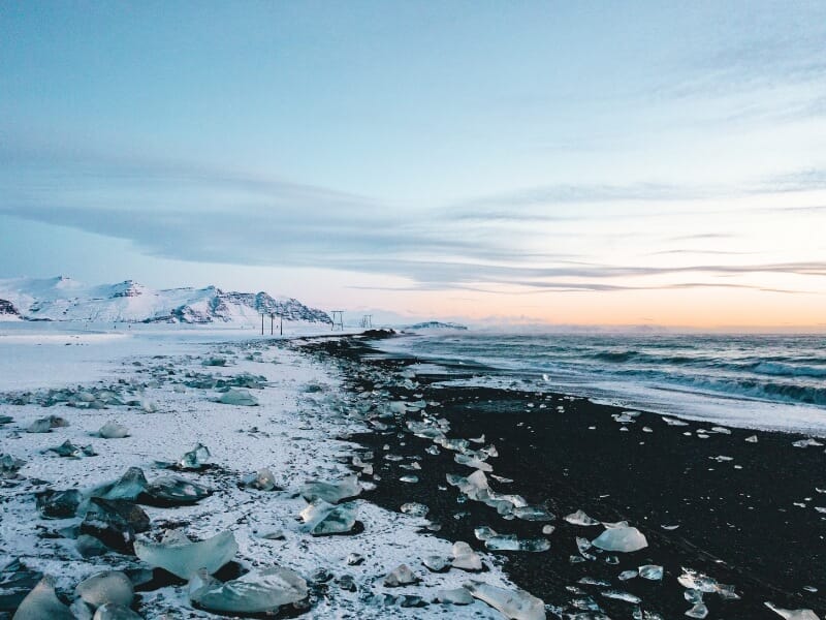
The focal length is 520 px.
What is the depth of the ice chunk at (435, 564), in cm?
347.8
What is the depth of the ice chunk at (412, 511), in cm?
459.8
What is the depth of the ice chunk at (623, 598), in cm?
332.2
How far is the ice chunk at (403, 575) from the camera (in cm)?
320.7
